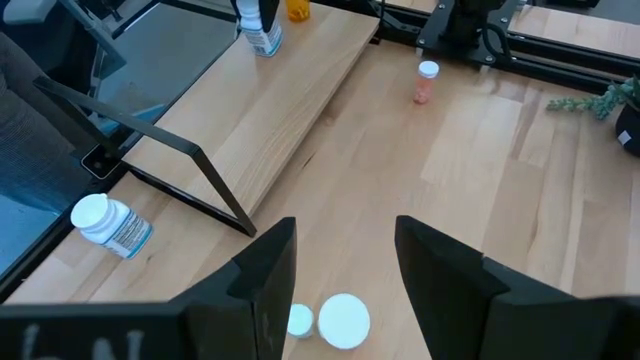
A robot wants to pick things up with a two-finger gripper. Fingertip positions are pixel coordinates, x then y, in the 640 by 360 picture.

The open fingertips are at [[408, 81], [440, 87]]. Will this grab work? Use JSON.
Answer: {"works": true}

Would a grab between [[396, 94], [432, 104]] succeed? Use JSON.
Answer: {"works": false, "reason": "misses"}

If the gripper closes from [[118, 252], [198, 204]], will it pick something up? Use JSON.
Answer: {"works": false, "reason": "misses"}

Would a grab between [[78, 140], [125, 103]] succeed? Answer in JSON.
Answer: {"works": true}

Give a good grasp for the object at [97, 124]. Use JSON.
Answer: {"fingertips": [[83, 138], [134, 110]]}

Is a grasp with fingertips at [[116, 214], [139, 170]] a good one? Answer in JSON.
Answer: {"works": false, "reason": "finger_hits_object"}

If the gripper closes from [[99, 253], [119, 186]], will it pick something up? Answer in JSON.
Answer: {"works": false, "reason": "blocked"}

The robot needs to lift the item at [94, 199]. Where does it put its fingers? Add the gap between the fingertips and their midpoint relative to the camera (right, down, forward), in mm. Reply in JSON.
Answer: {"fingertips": [[84, 249], [131, 197]], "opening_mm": 71, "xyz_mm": [-236, 51, 361]}

